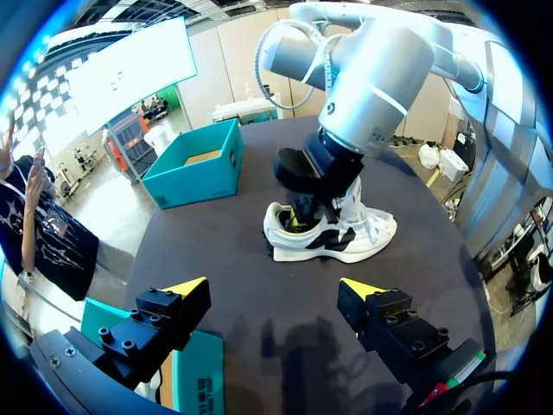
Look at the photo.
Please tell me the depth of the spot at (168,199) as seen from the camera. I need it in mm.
545
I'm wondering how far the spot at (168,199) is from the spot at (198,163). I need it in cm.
19.4
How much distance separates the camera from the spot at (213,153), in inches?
31.5
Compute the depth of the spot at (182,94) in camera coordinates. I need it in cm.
201.3
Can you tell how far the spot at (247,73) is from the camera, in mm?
1850
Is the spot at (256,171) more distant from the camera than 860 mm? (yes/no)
no
